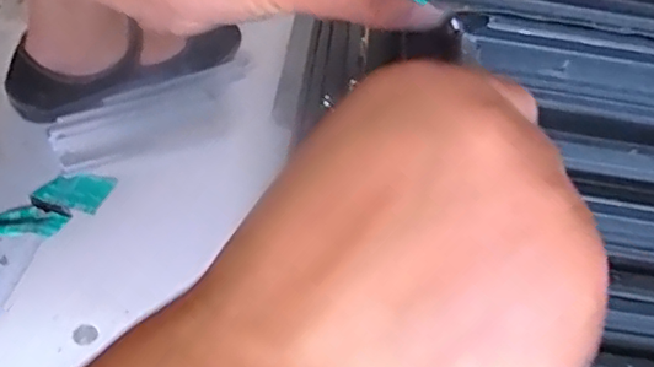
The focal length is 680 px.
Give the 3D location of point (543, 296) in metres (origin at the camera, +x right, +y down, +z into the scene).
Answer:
(0.044, 0.023, 0.143)

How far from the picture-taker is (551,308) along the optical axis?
14.3 centimetres

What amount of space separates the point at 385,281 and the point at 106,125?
1.870 feet

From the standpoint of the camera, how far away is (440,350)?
142 mm

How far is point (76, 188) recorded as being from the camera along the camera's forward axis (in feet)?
2.05

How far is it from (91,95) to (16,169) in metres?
0.11

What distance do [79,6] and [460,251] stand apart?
53.6cm

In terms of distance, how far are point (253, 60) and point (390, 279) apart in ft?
2.12

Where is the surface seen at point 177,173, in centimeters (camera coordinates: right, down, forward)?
(-14.5, -0.9, 65.4)

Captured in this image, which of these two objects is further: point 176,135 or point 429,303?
point 176,135

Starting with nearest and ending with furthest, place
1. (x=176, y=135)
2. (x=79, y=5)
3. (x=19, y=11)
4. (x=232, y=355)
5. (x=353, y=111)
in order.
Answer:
(x=232, y=355), (x=353, y=111), (x=79, y=5), (x=176, y=135), (x=19, y=11)

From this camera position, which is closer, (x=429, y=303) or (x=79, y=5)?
(x=429, y=303)

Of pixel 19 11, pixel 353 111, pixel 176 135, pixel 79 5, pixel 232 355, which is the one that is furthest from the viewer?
pixel 19 11

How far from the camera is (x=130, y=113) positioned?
0.67m

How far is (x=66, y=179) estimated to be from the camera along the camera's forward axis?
0.63 metres

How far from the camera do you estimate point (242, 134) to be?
2.305 ft

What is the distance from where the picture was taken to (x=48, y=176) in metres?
0.63

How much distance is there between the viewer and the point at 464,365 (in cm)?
14.2

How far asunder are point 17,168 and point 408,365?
58.2 cm

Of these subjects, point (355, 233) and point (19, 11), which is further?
point (19, 11)

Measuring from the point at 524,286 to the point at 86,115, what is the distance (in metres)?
0.60

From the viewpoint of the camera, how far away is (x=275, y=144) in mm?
718

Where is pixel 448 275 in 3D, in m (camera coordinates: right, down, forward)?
(0.025, 0.019, 0.144)
